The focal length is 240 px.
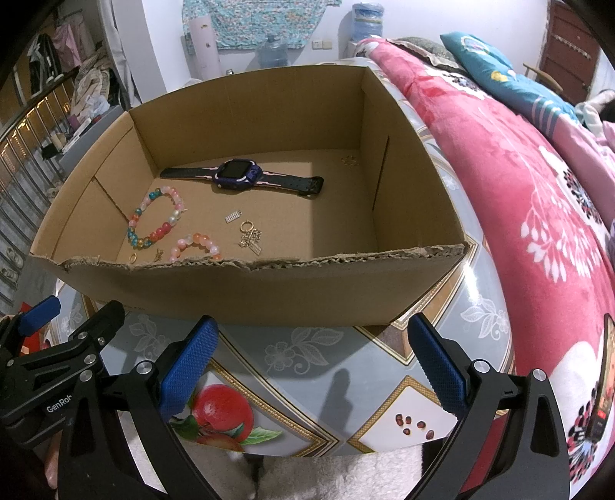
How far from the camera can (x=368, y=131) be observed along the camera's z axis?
22.1cm

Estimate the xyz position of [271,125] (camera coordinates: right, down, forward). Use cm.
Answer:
(-5.1, -15.2, 25.1)

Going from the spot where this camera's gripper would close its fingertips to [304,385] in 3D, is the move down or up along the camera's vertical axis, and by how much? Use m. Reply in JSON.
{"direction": "down", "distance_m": 0.058}

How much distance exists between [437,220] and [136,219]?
32.0cm

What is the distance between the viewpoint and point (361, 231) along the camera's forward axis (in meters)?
0.22

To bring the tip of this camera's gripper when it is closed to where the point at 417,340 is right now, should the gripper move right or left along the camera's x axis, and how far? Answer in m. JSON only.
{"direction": "right", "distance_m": 0.046}

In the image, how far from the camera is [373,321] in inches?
6.30

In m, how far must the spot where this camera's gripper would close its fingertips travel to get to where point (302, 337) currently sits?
0.05

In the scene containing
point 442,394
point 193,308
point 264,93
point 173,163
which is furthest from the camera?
point 173,163

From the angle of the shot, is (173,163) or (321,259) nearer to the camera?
(321,259)

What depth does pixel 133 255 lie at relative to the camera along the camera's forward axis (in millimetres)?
217

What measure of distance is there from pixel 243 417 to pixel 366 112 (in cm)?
29.8

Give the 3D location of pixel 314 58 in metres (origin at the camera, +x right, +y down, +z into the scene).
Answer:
(0.003, -1.722, 1.590)

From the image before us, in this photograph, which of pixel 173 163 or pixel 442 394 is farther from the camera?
pixel 173 163

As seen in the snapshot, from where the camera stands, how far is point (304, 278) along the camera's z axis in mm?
87

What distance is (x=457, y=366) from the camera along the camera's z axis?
0.07 metres

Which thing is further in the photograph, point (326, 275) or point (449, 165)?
point (449, 165)

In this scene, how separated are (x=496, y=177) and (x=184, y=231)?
36.7 centimetres

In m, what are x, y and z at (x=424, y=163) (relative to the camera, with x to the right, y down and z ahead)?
(0.054, -0.044, 0.101)

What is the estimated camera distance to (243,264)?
3.07 inches

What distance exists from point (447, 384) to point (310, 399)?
0.11 m

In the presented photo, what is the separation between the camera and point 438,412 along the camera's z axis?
0.430 ft

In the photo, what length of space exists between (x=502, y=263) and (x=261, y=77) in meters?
0.32

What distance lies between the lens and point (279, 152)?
0.928ft

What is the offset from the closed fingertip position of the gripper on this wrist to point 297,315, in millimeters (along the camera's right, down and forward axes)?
(-11, 1, 11)

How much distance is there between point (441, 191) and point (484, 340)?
5.66 inches

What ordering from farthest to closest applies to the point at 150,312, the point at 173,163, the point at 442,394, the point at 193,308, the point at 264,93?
the point at 173,163 > the point at 264,93 > the point at 150,312 > the point at 193,308 > the point at 442,394
